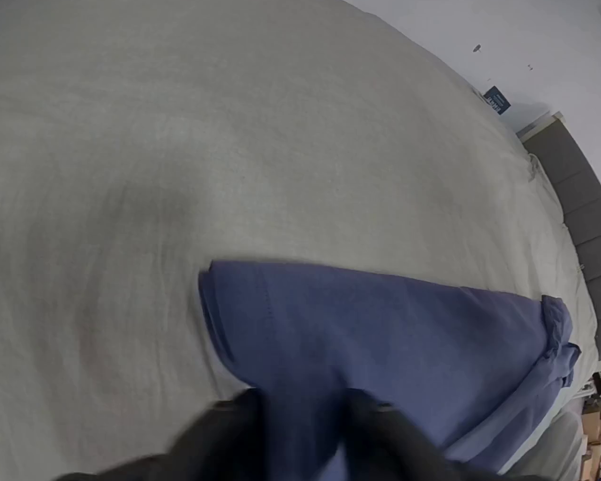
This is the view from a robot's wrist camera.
Depth order question: does the spot at column 190, row 150 come after the spot at column 294, row 178 going away from the camera?
No.
How far into the scene is the spot at column 363, row 84, counting from the camera? Use a full sentence.
As far as I can tell, the spot at column 363, row 84 is 28.4 cm from the camera.
Estimate how far from the lens the spot at column 259, row 101 is. Use a full sentence.
The spot at column 259, row 101 sits 18.5 cm from the camera.
Estimate the camera's range to the spot at column 342, row 112. Use a full sentence.
The distance between the lens and the spot at column 342, row 112 is 22.9 cm.
is the spot at column 356, row 234 nearer to camera compared to the spot at column 398, row 79
Yes.
How far is it from the spot at column 294, row 178 over to the spot at column 356, row 234? Use a full sentence.
From the spot at column 294, row 178 to the spot at column 356, row 234 it is 5.3 cm.
